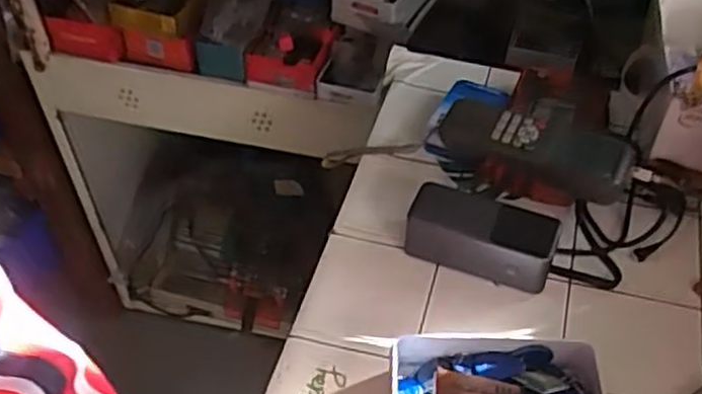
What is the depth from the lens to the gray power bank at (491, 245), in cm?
66.5
